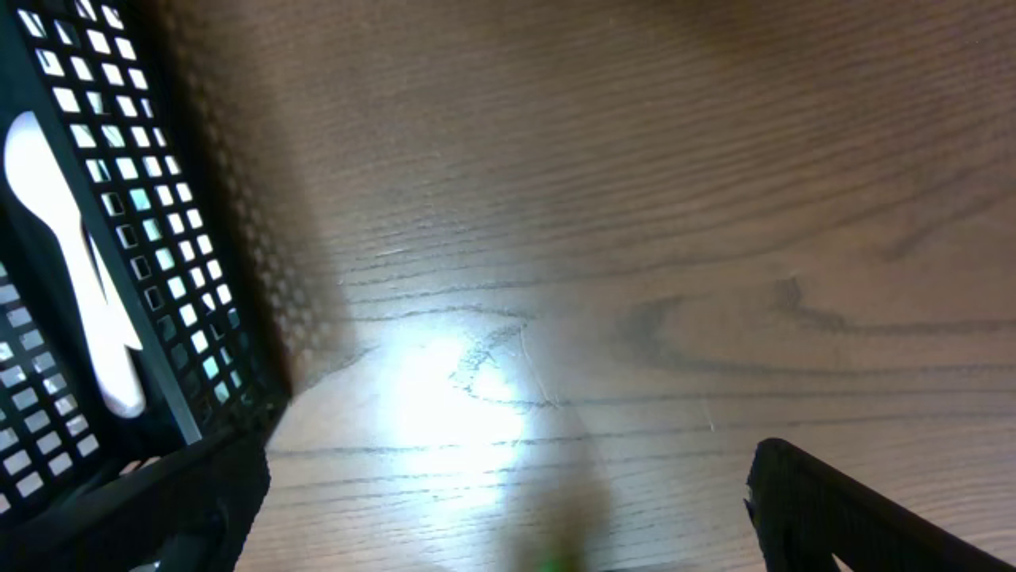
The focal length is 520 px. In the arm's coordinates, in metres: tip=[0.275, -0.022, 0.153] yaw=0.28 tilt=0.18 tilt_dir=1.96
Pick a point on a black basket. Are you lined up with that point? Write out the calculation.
Black basket: at (146, 204)
Where the gripper would land: (511, 270)
Offset right in the picture ≈ -0.142 m
Offset up in the picture ≈ 0.037 m
Picture right, in the arm's axes = (cos(yaw), sin(yaw)) = (cos(0.28), sin(0.28)) = (0.961, 0.276)
Picture up, in the arm's axes = (-sin(yaw), cos(yaw)) = (-0.276, 0.961)
Move = offset right × picture right + offset up × picture up = -0.142 × (0.961, 0.276) + 0.037 × (-0.276, 0.961) = (-0.147, -0.004) m
Target = tip + move = (0.275, -0.022) + (-0.147, -0.004) = (0.128, -0.026) m
Length of the move = √((-0.147)² + (-0.004)²) = 0.147 m
Lined up (within 0.02 m)? 0.147 ≥ 0.02, so no
